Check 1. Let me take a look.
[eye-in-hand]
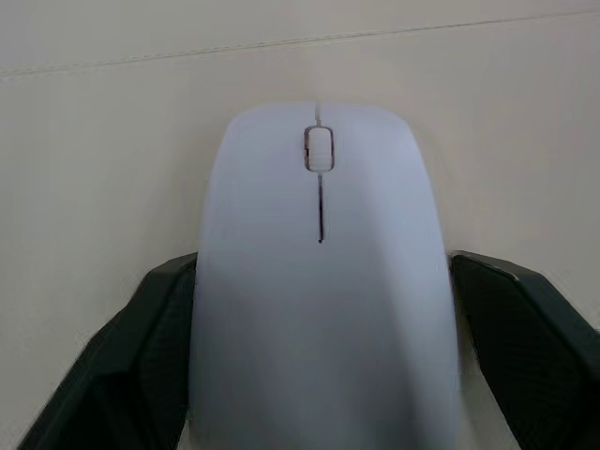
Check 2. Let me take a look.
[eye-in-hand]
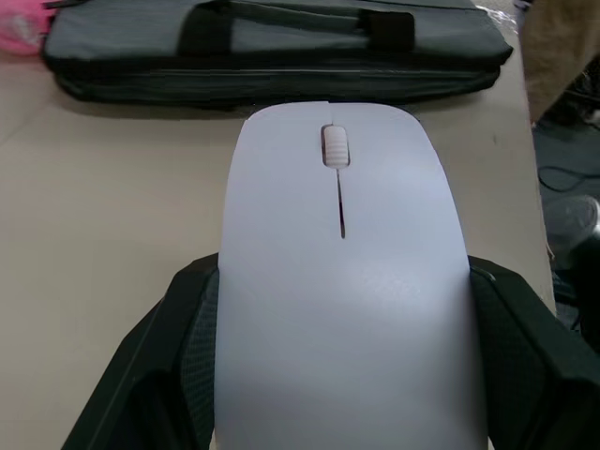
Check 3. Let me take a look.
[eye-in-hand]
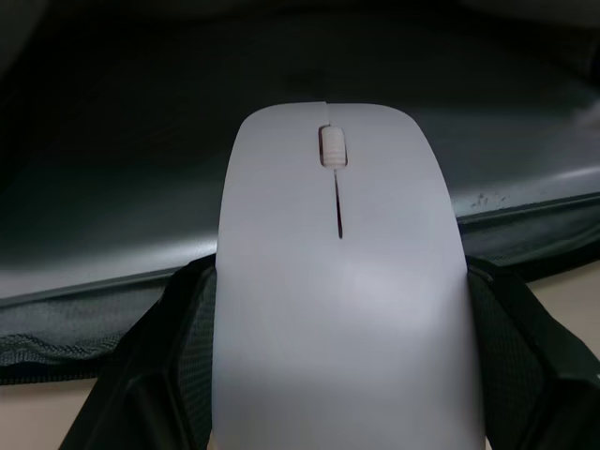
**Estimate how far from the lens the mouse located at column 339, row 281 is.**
roughly 78 mm

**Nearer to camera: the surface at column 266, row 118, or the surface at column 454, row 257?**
the surface at column 454, row 257

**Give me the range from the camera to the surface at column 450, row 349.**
roughly 74 mm

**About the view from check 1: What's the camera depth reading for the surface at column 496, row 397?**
roughly 77 mm

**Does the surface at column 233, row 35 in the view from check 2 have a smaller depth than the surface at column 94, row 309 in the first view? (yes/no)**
no

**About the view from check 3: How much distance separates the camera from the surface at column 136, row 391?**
roughly 58 mm

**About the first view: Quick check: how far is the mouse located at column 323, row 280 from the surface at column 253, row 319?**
roughly 16 mm

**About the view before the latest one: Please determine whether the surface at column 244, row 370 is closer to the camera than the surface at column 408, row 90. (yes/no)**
yes

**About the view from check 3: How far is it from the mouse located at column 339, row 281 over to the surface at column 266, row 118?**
roughly 55 mm

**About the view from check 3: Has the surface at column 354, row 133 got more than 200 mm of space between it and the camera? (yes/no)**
no

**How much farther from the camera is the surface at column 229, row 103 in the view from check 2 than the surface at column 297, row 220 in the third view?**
195 mm

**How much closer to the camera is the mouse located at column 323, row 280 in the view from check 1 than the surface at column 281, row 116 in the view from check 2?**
35 mm

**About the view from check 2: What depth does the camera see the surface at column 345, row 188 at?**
roughly 90 mm

